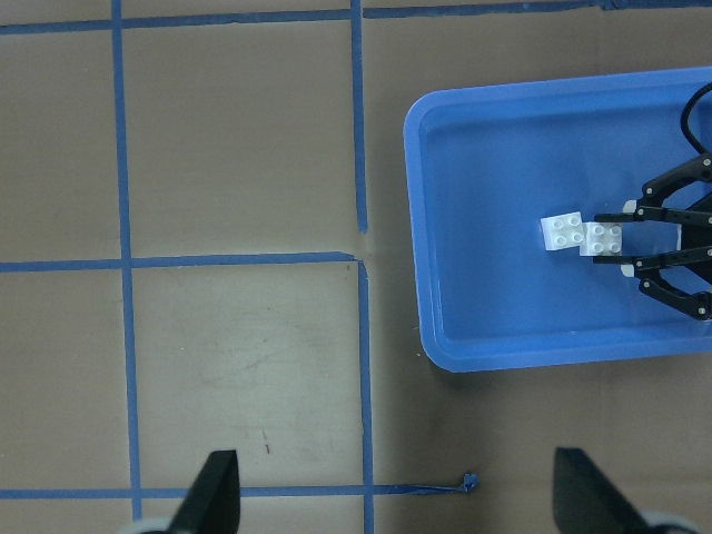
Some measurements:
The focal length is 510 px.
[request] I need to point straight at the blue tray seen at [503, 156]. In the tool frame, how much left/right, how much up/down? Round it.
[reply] Right by 0.13 metres, up by 0.13 metres
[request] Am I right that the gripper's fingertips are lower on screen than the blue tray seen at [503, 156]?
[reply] Yes
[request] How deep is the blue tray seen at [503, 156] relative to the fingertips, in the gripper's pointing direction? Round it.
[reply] 0.37 metres
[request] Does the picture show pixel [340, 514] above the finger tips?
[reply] No
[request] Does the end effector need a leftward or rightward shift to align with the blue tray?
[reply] Right
